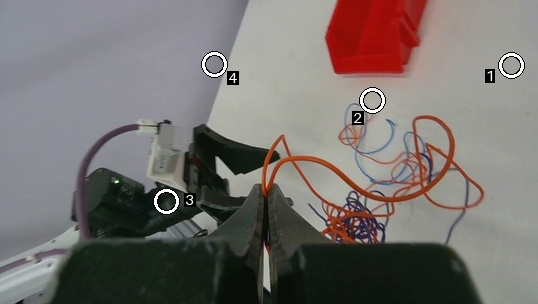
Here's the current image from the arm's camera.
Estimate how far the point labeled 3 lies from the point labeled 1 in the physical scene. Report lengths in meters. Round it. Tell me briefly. Roughly 0.45m.
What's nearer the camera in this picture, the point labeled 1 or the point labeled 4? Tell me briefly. Closer: the point labeled 1
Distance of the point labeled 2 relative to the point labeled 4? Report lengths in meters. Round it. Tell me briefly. I get 0.55m.
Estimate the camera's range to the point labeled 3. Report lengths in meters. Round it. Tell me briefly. That's 0.34m.
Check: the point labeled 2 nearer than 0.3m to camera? Nope
